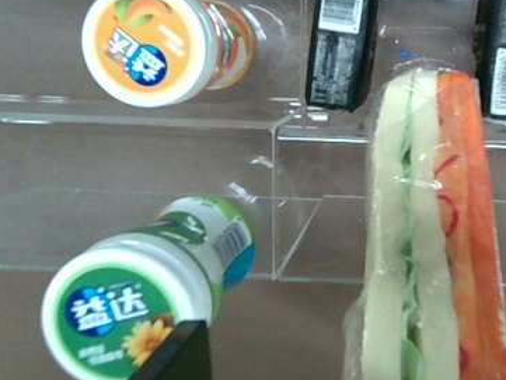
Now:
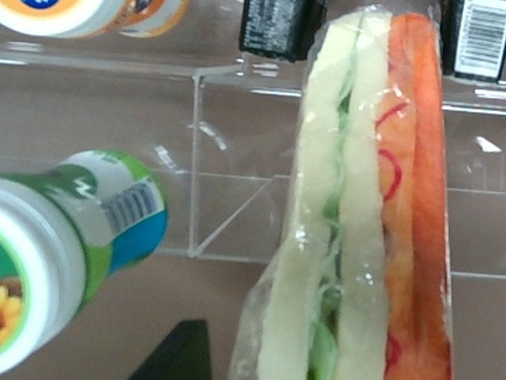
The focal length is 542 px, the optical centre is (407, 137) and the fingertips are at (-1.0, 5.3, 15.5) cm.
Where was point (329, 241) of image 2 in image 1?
[407, 274]
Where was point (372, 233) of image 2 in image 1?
[439, 265]
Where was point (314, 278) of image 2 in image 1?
[399, 304]
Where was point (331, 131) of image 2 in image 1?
[399, 181]
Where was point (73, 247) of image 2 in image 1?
[204, 286]
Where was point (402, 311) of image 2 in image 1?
[469, 327]
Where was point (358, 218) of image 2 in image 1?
[427, 253]
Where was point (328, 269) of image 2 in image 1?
[409, 297]
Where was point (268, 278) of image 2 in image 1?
[362, 303]
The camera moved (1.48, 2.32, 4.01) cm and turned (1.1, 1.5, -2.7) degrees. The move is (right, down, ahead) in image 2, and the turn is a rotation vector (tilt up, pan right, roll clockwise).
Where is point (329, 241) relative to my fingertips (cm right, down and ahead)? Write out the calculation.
Match in image 1: (407, 274)
Lens distortion: small
With the camera's turn undone = (407, 274) rotated by (-1.1, -1.5, 2.7) degrees = (386, 285)
Disparity in x = 386 - 329 = 57 px
Pixels from centre = 386 - 407 = -21 px
Depth = (focal length * move right - pixels from centre * move ahead) / disparity = (542 * 1.48 - (-21) * 4.01) / 57 = (802.16 - (-84.21)) / 57 = 886.37 / 57 = 15.6 cm
Right of the camera = (x - centre x) * depth / focal length = (329 - 407) * 15.6 / 542 = -2.2 cm
Down from the camera = (y - centre y) * depth / focal length = (241 - 137) * 15.6 / 542 = 3.0 cm
From the fingertips = (right, down, depth) - fingertips = (-2.2, 3.0, 15.6) - (-1.0, 5.3, 15.5) = (-1.2, -2.3, 0.1) cm
Between the fingers? no
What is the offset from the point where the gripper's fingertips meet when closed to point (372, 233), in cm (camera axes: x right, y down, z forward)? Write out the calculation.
Match in image 1: (439, 265)
Lens distortion: small
With the camera's turn undone = (439, 265) rotated by (-1.1, -1.5, 2.7) degrees = (419, 277)
Disparity in x = 419 - 372 = 47 px
Pixels from centre = 419 - 407 = 12 px
Depth = (focal length * move right - pixels from centre * move ahead) / disparity = (542 * 1.48 - 12 * 4.01) / 47 = (802.16 - 48.12) / 47 = 754.04 / 47 = 16.0 cm
Right of the camera = (x - centre x) * depth / focal length = (372 - 407) * 16.0 / 542 = -1.0 cm
Down from the camera = (y - centre y) * depth / focal length = (233 - 137) * 16.0 / 542 = 2.8 cm
From the fingertips = (right, down, depth) - fingertips = (-1.0, 2.8, 16.0) - (-1.0, 5.3, 15.5) = (0.0, -2.5, 0.5) cm
Between the fingers? no
